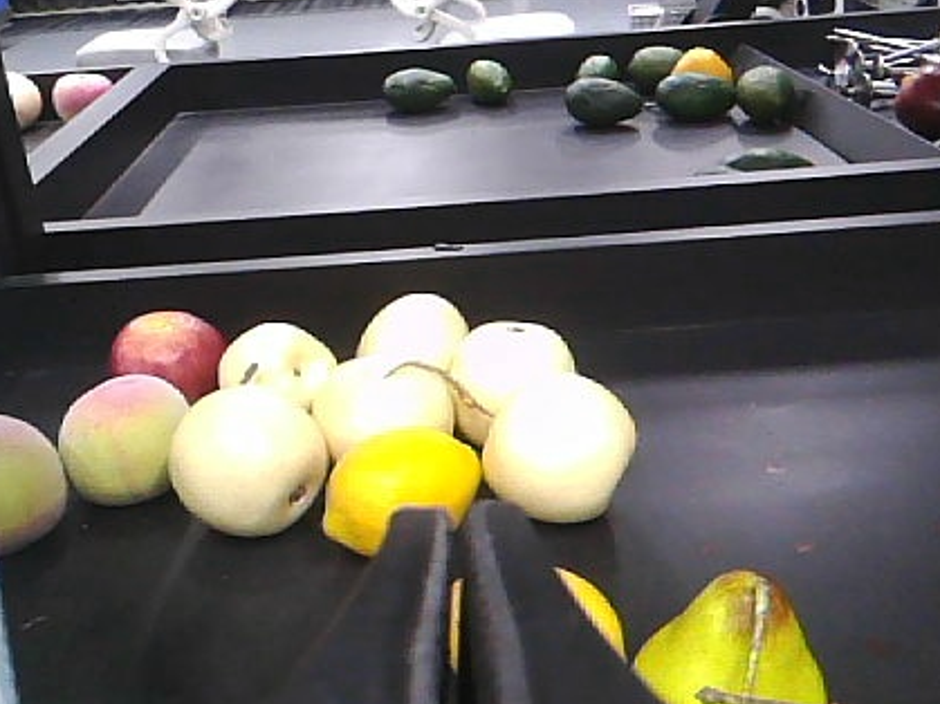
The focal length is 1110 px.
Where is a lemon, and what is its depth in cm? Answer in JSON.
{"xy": [404, 467], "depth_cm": 58.1}
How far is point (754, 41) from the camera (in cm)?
156.0
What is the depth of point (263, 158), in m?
1.349
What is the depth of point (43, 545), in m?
0.631
